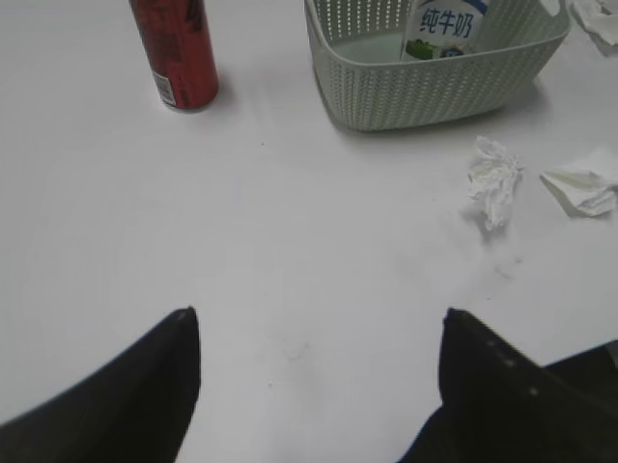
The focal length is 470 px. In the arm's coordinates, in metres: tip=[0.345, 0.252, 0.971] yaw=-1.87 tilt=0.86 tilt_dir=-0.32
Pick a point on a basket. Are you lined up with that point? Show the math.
Basket: at (435, 82)
Going straight down, the gripper lands at: (303, 428)
Offset right in the image ≈ 0.099 m
Offset up in the image ≈ 0.250 m
Image right, in the arm's axes = (cos(yaw), sin(yaw)) = (cos(-1.87), sin(-1.87)) = (-0.295, -0.956)
Image up, in the arm's axes = (-sin(yaw), cos(yaw)) = (0.956, -0.295)
Move = offset right · image right + offset up · image up = 0.099 · (-0.295, -0.956) + 0.250 · (0.956, -0.295) = (0.210, -0.168) m
Target = tip + move = (0.345, 0.252) + (0.210, -0.168) = (0.555, 0.084) m
Distance to move = √(0.210² + (-0.168)²) = 0.269 m
Lined up (within 0.02 m)? 0.269 ≥ 0.02, so no
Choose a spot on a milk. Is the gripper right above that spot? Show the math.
Milk: at (444, 24)
Going straight down, the gripper lands at: (303, 428)
Offset right in the image ≈ 0.122 m
Offset up in the image ≈ 0.338 m
Image right, in the arm's axes = (cos(yaw), sin(yaw)) = (cos(-1.87), sin(-1.87)) = (-0.295, -0.956)
Image up, in the arm's axes = (-sin(yaw), cos(yaw)) = (0.956, -0.295)
Move = offset right · image right + offset up · image up = 0.122 · (-0.295, -0.956) + 0.338 · (0.956, -0.295) = (0.287, -0.216) m
Target = tip + move = (0.345, 0.252) + (0.287, -0.216) = (0.632, 0.036) m
Distance to move = √(0.287² + (-0.216)²) = 0.359 m
Lined up (within 0.02 m)? 0.359 ≥ 0.02, so no
